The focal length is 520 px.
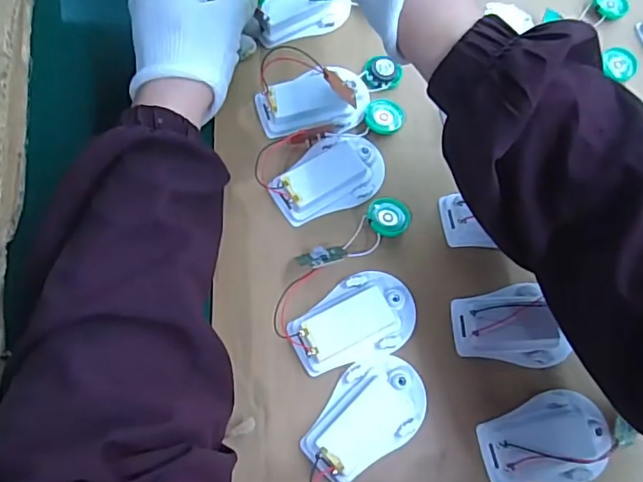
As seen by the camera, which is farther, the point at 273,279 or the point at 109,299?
the point at 273,279

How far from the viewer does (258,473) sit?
1.008 feet

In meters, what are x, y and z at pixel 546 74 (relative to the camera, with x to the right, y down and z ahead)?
(0.100, -0.074, 0.233)

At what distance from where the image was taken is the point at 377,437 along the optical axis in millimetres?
312

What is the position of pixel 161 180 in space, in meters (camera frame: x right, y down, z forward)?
(-0.087, -0.033, 0.285)

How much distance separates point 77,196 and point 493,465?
0.286 metres

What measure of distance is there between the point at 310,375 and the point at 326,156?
0.473ft

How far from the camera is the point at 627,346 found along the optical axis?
24.0 cm

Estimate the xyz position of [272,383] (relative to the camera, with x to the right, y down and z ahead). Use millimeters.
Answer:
(-30, 88, 324)

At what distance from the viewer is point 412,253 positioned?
359mm

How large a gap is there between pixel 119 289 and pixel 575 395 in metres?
0.278

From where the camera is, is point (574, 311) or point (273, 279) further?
point (273, 279)

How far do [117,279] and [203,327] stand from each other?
0.052 metres

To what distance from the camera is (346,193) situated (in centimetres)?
35.6

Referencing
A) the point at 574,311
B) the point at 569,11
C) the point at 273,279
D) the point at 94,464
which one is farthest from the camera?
the point at 569,11

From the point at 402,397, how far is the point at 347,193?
0.137 m

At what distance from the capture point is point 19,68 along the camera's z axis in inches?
14.39

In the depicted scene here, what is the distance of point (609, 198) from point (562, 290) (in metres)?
0.052

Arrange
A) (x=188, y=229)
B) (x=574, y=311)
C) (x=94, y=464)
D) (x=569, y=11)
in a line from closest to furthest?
(x=94, y=464)
(x=574, y=311)
(x=188, y=229)
(x=569, y=11)

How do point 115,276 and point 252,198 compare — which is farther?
point 252,198

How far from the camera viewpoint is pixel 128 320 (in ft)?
0.855

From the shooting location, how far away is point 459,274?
0.355 metres

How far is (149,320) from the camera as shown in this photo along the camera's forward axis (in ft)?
0.868
